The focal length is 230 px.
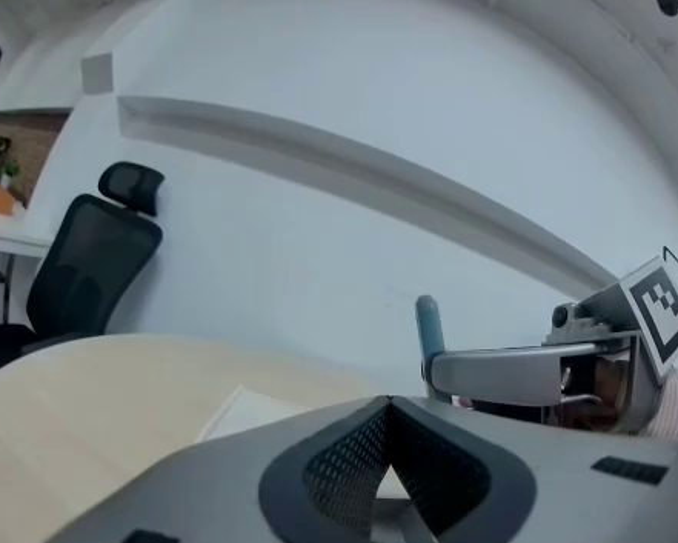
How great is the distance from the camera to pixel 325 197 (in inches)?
34.17

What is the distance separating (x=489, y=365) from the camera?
0.102 meters

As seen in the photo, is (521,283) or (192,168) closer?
(521,283)

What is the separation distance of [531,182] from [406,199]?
52.2cm

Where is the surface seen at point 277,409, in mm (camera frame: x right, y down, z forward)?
(-91, 188, 295)

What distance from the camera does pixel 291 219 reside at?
86.8 centimetres

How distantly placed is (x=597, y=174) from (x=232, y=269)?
1.790m

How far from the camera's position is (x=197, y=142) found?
929mm

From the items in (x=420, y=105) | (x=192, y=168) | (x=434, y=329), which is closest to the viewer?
(x=434, y=329)

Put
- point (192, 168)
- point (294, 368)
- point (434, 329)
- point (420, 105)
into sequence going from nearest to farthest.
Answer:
point (434, 329) < point (294, 368) < point (420, 105) < point (192, 168)

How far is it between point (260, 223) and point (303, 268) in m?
0.238

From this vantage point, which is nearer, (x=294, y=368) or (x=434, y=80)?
(x=294, y=368)

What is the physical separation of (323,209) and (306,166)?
0.194 meters

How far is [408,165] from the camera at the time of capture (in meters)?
0.732

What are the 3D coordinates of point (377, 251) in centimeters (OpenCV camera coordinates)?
(13.8, -7.4, 83.9)

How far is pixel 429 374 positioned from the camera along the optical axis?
0.417ft

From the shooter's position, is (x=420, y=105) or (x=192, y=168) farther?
(x=192, y=168)

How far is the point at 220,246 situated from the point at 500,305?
1.133 metres

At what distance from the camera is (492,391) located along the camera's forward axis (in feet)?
0.319

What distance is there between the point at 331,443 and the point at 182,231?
1.067 m

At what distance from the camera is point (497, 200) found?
26.85 inches

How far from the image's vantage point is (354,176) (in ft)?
2.852

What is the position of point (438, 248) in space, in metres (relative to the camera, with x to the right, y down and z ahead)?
(0.378, -0.092, 0.826)
